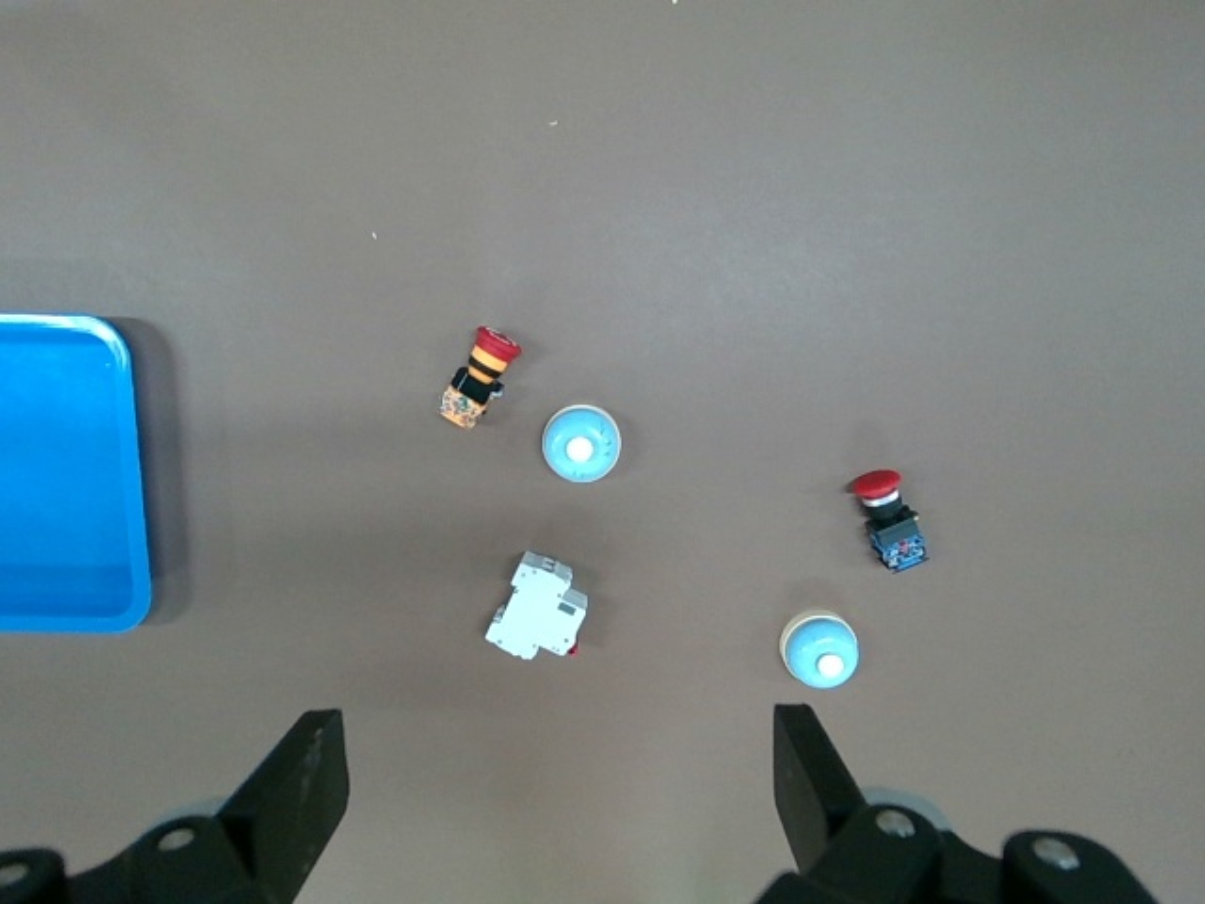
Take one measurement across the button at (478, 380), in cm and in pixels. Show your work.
Physical span: about 8.1 cm
Endpoints: (454, 424), (503, 335)
Span in the image = sqrt((503 - 454)^2 + (424 - 335)^2) = 102 px
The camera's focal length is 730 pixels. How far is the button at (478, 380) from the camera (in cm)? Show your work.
Distance from the camera = focal length * physical span / span in the image = 730 * 8.1 / 102 = 58.0 cm
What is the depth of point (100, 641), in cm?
64.4
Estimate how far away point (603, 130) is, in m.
0.564
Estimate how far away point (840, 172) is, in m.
0.565
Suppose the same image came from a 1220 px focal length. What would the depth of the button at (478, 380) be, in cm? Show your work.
Distance from the camera = focal length * physical span / span in the image = 1220 * 8.1 / 102 = 96.9 cm
